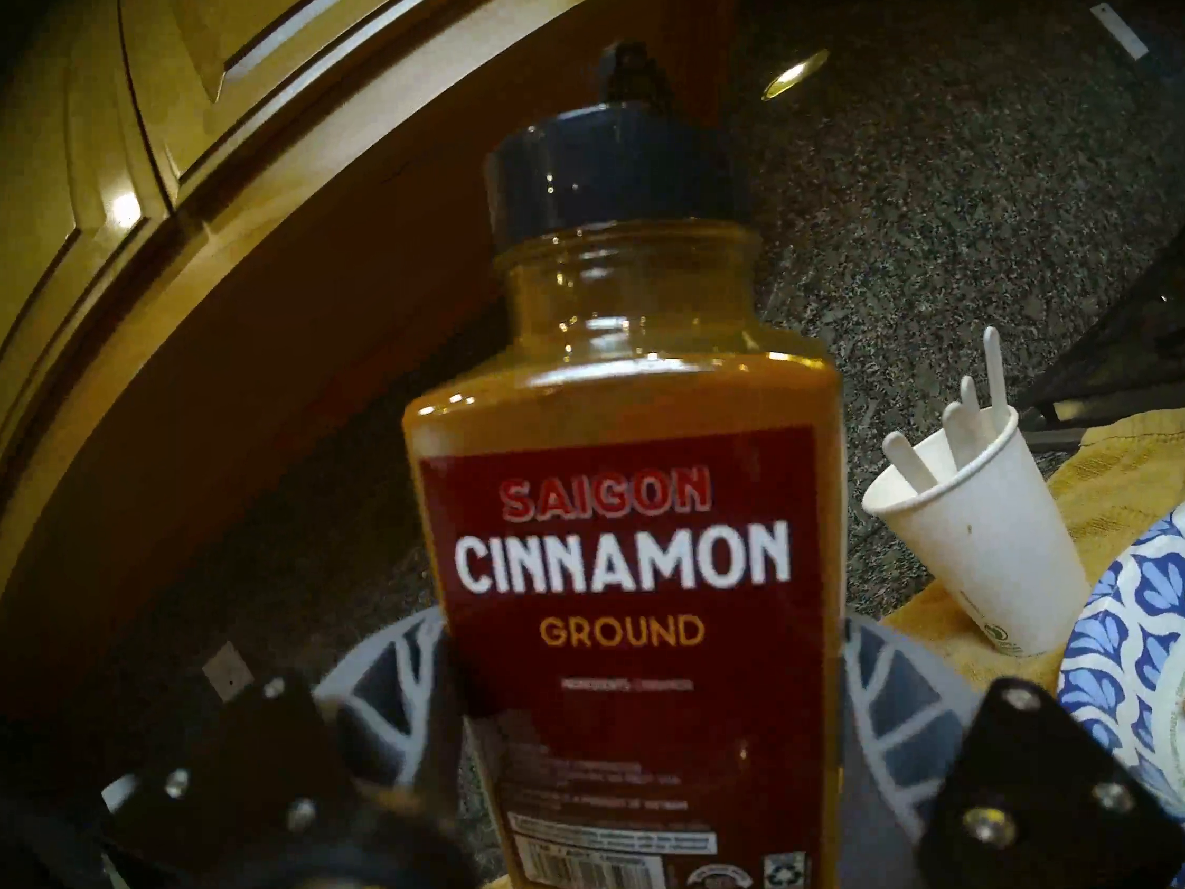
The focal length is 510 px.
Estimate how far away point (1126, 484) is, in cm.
27.2
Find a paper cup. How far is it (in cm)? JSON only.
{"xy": [989, 531], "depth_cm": 21.1}
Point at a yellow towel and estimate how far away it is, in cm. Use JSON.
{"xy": [1139, 465], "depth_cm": 27.5}
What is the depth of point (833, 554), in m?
0.081
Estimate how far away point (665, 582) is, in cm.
8.2
